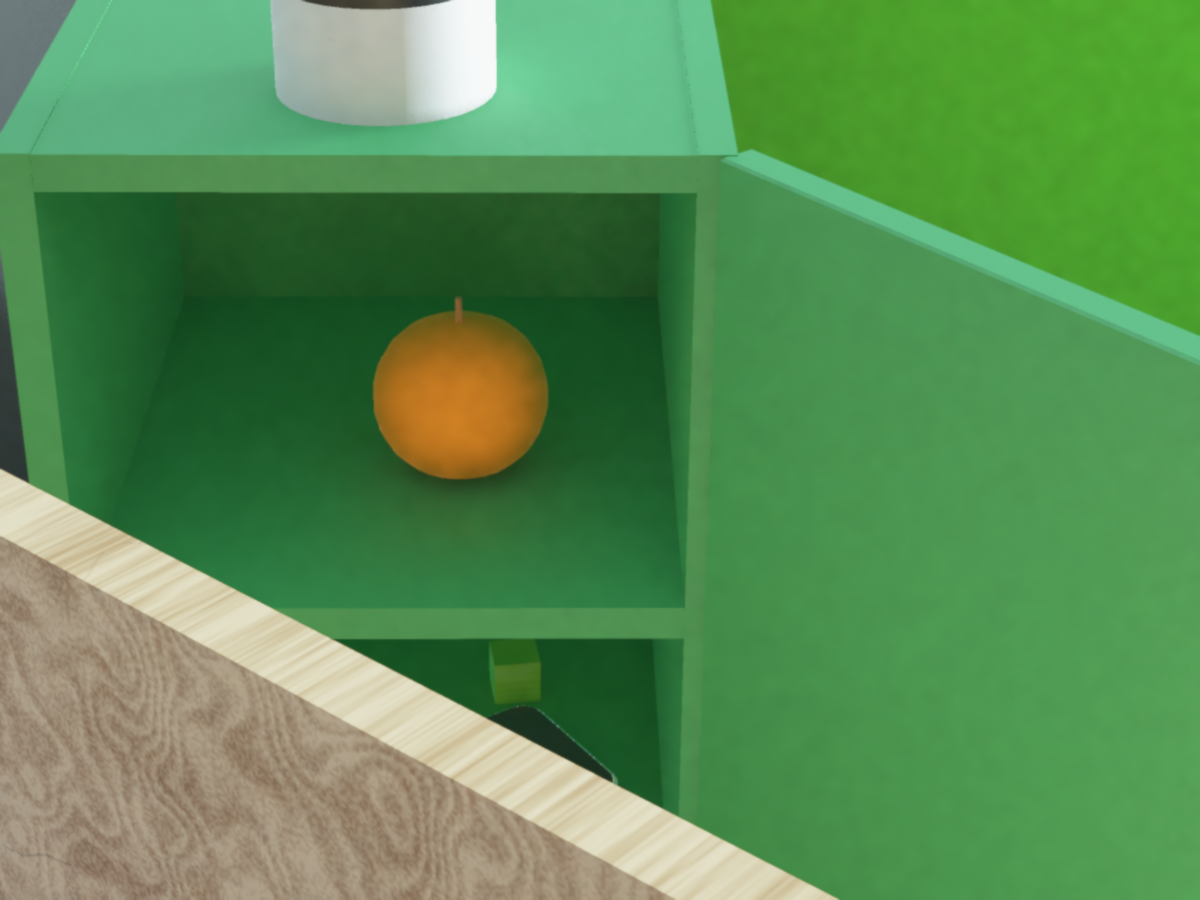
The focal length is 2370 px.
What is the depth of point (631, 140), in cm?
77.9
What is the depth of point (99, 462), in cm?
87.9
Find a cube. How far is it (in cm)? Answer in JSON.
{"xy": [514, 670], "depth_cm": 109.1}
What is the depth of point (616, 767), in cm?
105.6
